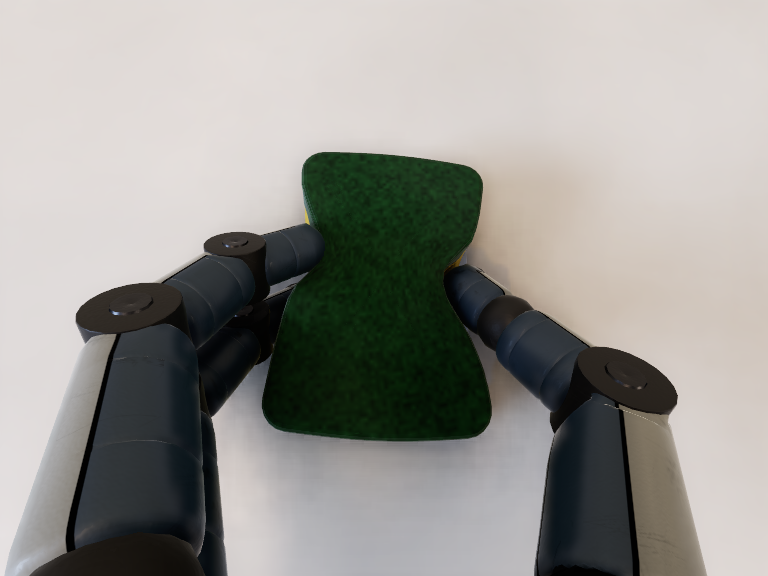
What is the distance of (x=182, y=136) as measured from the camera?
163mm

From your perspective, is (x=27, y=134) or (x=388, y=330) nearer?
(x=388, y=330)

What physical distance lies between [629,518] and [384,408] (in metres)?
0.06

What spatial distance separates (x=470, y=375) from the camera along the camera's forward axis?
0.341 ft

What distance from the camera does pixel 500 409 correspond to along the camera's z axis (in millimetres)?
134

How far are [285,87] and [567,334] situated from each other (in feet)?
0.56

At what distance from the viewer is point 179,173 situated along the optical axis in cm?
15.6

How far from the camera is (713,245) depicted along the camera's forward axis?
0.542 ft

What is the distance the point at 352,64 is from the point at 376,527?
207mm

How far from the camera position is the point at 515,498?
0.12m

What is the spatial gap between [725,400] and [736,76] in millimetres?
189

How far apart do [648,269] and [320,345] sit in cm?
14.8

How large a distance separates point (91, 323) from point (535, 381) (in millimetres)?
96

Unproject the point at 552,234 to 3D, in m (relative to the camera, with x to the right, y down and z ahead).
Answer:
(0.076, -0.024, 0.160)

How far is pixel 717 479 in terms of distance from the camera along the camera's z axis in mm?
131

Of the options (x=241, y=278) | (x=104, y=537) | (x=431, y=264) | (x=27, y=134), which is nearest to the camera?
(x=104, y=537)

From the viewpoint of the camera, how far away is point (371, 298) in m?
0.11

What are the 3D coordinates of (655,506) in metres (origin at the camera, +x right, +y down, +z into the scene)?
(0.040, 0.033, 0.053)

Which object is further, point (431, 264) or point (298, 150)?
point (298, 150)

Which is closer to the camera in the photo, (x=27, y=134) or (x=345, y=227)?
(x=345, y=227)

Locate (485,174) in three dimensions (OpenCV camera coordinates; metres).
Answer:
(0.048, -0.054, 0.168)

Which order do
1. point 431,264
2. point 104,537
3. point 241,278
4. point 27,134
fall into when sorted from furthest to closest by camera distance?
1. point 27,134
2. point 431,264
3. point 241,278
4. point 104,537

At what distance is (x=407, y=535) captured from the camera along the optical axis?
11.8 centimetres
